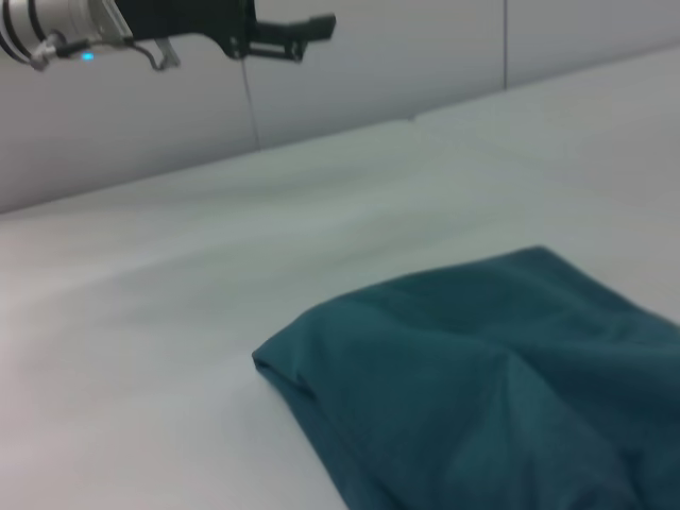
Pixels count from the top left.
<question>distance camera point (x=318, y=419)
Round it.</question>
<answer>around 35 centimetres</answer>
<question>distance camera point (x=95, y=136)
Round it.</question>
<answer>around 86 centimetres</answer>
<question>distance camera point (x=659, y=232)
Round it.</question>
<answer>around 53 centimetres</answer>
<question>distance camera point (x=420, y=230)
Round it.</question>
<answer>around 59 centimetres</answer>
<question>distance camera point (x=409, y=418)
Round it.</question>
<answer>around 31 centimetres</answer>
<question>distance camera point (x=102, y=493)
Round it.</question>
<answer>around 35 centimetres</answer>
